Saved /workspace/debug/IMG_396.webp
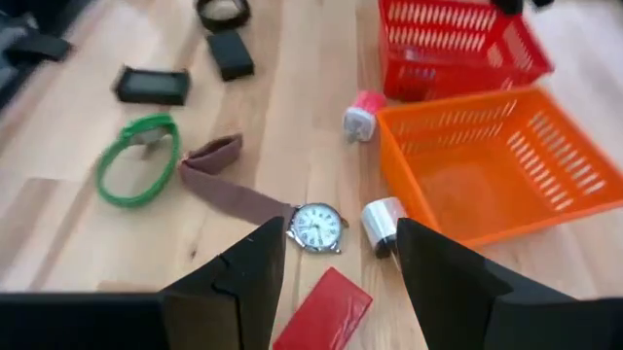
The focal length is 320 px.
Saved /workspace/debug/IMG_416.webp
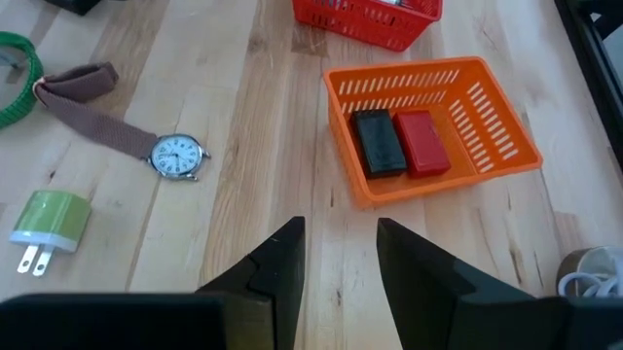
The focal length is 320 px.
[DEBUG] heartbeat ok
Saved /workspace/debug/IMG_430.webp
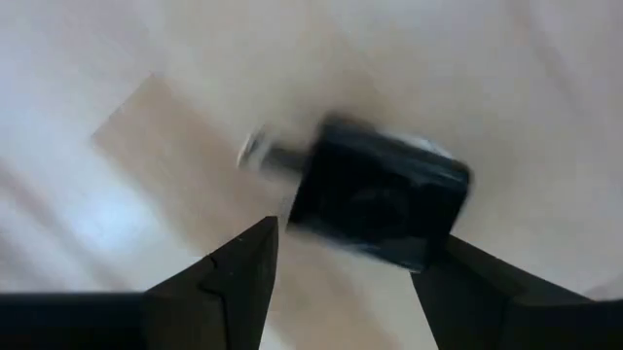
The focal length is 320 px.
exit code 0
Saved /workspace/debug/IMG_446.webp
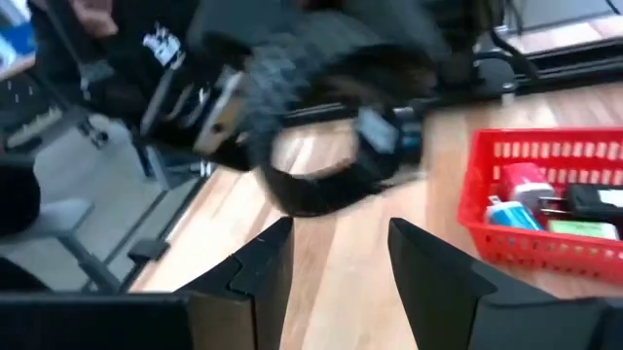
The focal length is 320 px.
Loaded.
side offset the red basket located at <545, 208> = Right 168 mm
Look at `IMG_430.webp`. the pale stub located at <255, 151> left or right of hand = Left
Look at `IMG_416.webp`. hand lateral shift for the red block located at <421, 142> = Right 85 mm
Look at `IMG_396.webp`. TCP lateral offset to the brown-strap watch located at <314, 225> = Left 9 mm
